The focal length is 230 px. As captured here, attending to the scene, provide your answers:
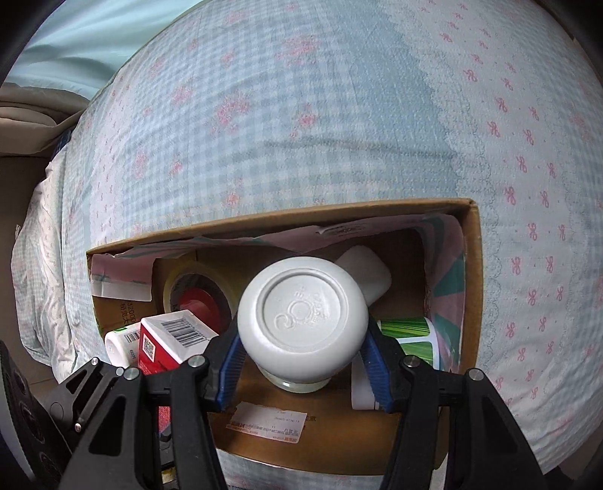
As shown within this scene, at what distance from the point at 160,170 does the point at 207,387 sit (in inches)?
10.99

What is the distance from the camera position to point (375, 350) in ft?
0.261

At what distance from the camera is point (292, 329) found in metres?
0.080

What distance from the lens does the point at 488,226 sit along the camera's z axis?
0.467 ft

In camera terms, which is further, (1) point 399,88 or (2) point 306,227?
(1) point 399,88

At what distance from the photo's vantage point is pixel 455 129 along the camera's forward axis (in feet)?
0.456

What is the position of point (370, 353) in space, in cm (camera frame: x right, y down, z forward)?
(2.7, 3.8, 8.4)

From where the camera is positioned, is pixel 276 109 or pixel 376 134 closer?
pixel 376 134

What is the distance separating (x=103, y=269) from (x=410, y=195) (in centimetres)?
30.5

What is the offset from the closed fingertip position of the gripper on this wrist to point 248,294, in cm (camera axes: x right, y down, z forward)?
(-2.2, -2.2, -4.0)

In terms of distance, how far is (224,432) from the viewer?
0.144 metres

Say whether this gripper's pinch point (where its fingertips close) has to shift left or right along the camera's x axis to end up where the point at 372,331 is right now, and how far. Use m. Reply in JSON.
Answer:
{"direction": "right", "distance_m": 0.028}

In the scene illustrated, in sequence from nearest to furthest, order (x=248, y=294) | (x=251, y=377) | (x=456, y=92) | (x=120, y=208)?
1. (x=248, y=294)
2. (x=456, y=92)
3. (x=251, y=377)
4. (x=120, y=208)

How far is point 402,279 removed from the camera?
0.168 meters

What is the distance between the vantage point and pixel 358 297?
0.084 m

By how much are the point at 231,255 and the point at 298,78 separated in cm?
18.6

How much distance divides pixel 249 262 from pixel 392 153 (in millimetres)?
153

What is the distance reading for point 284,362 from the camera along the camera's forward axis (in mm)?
75

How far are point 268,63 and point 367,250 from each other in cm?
22.2

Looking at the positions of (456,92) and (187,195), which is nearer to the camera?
(456,92)

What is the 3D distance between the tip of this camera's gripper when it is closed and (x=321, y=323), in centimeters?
5.2

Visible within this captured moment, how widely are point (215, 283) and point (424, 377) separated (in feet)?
0.547

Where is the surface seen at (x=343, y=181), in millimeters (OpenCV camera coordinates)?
(33, -62, 176)

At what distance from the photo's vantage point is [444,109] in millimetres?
139

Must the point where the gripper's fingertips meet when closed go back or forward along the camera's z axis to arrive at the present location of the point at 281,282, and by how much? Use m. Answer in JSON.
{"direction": "back", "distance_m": 0.039}

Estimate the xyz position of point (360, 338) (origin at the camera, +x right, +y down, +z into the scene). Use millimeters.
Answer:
(22, 30, 80)

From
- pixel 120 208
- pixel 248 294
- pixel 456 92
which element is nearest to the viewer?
pixel 248 294
